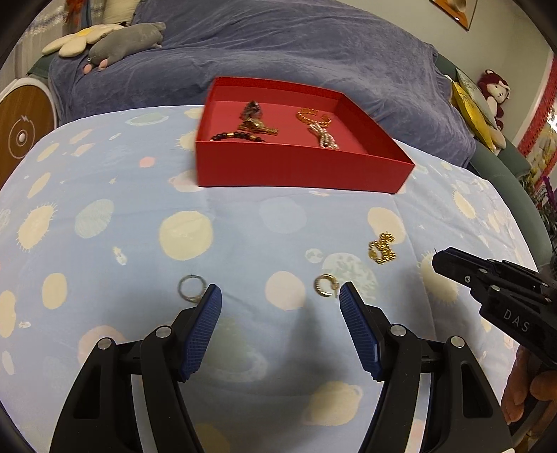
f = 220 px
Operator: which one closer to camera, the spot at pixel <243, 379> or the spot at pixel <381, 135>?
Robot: the spot at pixel <243, 379>
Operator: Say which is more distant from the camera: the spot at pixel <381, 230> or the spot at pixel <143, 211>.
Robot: the spot at pixel <381, 230>
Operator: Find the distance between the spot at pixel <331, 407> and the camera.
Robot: 10.1 centimetres
